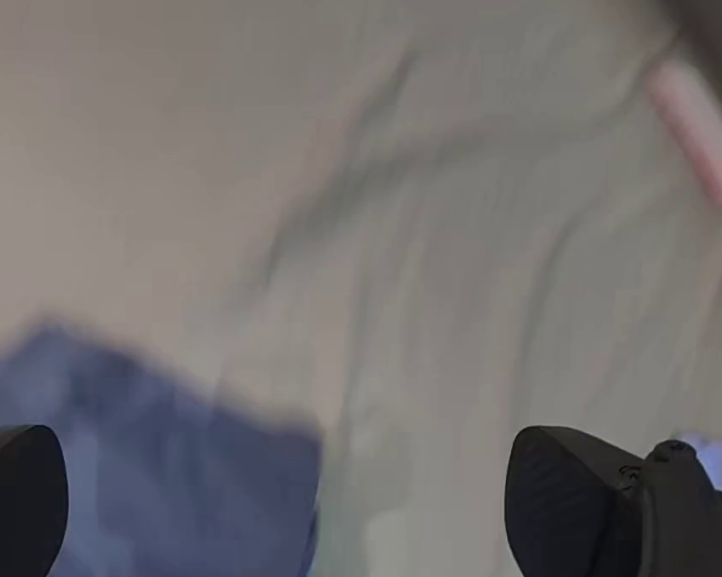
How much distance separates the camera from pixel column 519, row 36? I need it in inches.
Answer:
20.7
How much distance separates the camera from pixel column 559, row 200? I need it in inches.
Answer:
16.9
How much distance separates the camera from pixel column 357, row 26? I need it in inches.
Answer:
17.2
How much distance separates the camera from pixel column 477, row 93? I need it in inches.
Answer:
17.7
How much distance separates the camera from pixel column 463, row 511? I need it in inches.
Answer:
11.6
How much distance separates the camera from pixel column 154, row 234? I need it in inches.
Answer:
11.7
